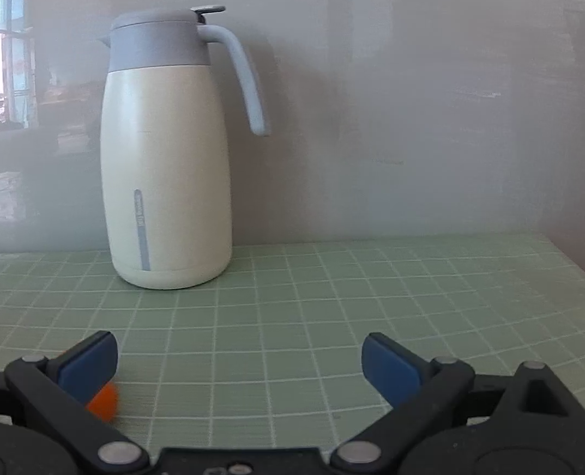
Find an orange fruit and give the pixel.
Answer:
[103, 402]

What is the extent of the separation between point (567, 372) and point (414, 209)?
0.304 m

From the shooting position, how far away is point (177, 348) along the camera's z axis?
0.956 ft

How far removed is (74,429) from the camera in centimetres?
5.7

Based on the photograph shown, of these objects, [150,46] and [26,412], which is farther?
[150,46]

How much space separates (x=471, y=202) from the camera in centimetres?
52.5

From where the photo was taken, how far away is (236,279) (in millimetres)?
399

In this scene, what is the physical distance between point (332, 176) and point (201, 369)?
0.298 meters

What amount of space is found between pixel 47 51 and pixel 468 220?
59.5 centimetres

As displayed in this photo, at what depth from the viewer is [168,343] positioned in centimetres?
29.6

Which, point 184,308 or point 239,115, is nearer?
point 184,308

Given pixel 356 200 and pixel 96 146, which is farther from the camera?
pixel 356 200

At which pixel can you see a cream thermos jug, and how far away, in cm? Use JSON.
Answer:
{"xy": [168, 176], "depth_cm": 33.9}

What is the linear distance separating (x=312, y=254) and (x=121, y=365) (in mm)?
249

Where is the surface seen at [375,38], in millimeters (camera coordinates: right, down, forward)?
(106, -237, 441)

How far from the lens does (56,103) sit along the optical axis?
416mm

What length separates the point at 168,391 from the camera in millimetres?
247

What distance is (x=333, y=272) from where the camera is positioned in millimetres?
415

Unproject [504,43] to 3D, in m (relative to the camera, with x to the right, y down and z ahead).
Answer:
(0.298, -0.261, 0.457)
